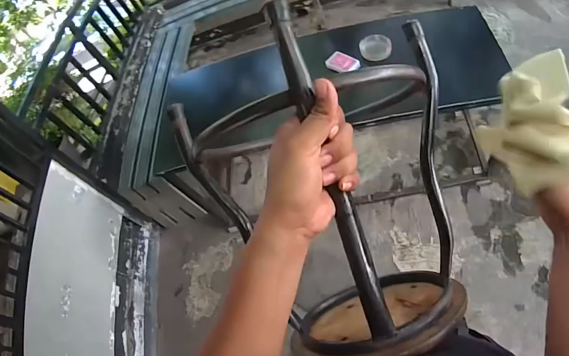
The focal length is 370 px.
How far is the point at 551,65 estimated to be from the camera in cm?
33.1

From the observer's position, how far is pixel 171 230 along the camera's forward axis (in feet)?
6.261

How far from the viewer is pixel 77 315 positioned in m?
1.245

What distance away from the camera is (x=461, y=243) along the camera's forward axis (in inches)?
55.82

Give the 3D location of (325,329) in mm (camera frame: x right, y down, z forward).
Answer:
(54, 215, 496)

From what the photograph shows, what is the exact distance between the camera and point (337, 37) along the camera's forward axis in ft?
6.925

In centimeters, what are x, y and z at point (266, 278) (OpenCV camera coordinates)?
(-1.7, 9.1, 33.4)

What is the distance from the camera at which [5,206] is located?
3.777ft

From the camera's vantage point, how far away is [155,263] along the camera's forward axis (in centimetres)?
183.7

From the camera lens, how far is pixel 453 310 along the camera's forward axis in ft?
1.313

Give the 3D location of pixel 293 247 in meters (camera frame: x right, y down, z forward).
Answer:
(0.008, 0.063, 0.333)

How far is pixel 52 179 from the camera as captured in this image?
4.094 ft

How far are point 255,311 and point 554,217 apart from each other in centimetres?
32.6
